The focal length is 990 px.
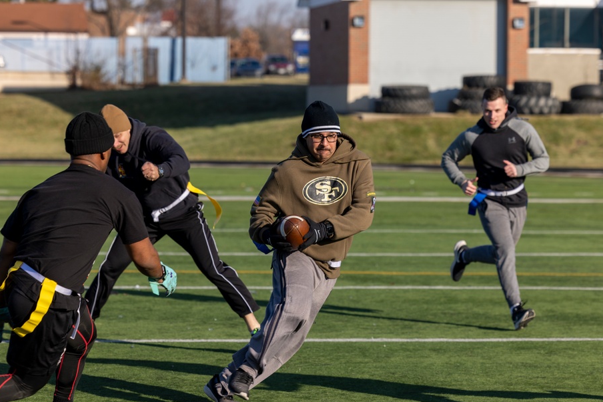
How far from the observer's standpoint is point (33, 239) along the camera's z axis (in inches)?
203

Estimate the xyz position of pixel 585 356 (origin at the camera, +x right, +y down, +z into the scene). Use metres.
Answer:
(2.31, 1.27, 8.08)

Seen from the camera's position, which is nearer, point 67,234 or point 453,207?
point 67,234

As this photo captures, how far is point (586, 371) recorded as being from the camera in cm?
759

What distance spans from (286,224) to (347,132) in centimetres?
2724

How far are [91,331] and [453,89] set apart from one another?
3478 centimetres

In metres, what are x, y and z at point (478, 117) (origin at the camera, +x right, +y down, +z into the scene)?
(6.25, -2.94, 35.01)

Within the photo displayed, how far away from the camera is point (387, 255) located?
1368 centimetres

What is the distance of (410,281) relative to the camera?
11.7 metres

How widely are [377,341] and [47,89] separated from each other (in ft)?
159

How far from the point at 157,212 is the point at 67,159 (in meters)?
24.0

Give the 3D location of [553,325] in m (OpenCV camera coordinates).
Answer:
(2.36, 1.16, 9.29)

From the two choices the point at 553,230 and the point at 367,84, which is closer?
the point at 553,230

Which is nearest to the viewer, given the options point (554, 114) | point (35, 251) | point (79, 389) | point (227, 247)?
point (35, 251)

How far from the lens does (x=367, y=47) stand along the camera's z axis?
3852 cm

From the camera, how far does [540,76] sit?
3997 cm

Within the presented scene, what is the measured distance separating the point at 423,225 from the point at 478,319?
7114 mm

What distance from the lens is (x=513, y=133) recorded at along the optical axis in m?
9.40

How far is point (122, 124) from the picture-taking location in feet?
25.4

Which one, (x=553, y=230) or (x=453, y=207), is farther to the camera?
(x=453, y=207)

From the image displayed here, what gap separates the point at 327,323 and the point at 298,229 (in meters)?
3.63

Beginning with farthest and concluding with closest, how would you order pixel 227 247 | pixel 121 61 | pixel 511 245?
pixel 121 61 > pixel 227 247 > pixel 511 245

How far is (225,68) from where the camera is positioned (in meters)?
68.5
